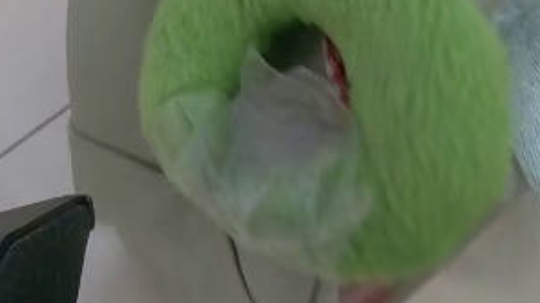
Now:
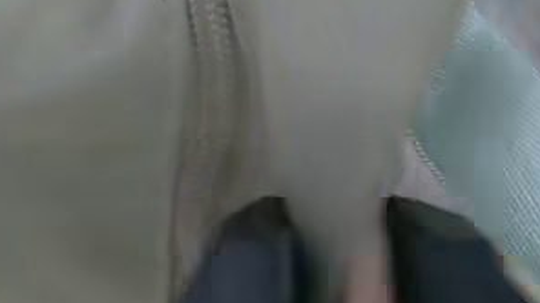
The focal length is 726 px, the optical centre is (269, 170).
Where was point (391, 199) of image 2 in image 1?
on the gripper
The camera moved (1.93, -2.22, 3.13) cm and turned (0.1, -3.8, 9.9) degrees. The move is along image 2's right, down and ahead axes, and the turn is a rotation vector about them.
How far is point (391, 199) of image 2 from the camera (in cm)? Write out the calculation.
Same point in image 1: it moves with the camera, so can't triangulate
Estimated depth ≈ 9.0 cm
